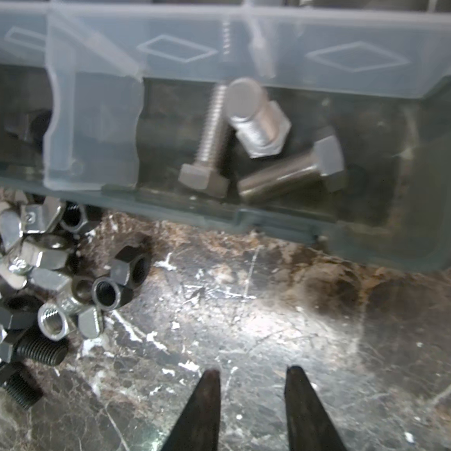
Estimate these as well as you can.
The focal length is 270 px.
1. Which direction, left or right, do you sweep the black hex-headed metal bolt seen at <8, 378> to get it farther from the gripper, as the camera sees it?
Left.
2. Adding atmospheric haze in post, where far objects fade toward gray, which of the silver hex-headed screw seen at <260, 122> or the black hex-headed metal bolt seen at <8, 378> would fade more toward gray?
The black hex-headed metal bolt.
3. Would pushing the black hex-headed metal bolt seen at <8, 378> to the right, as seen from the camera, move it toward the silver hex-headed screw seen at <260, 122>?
Yes.
